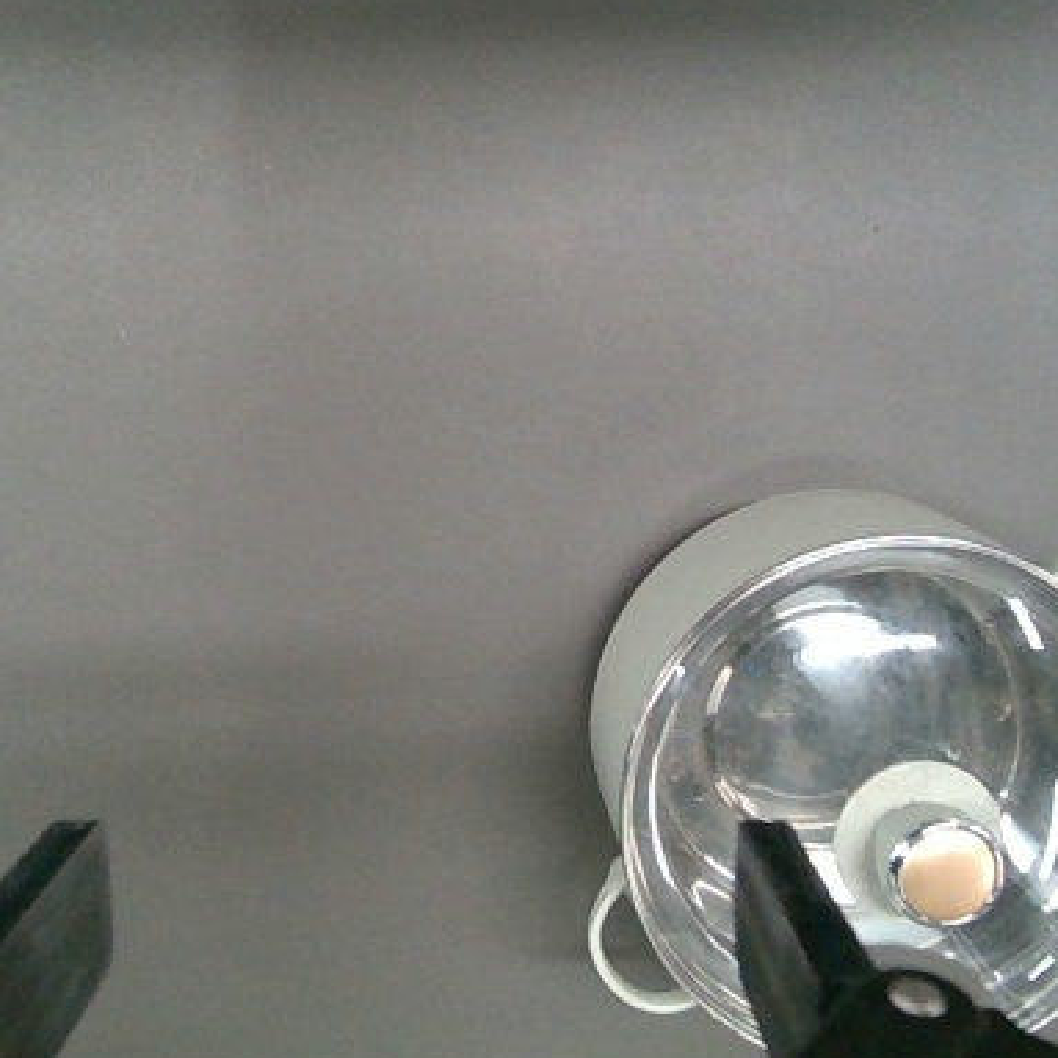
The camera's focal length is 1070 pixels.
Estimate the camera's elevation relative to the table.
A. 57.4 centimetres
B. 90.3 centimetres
A
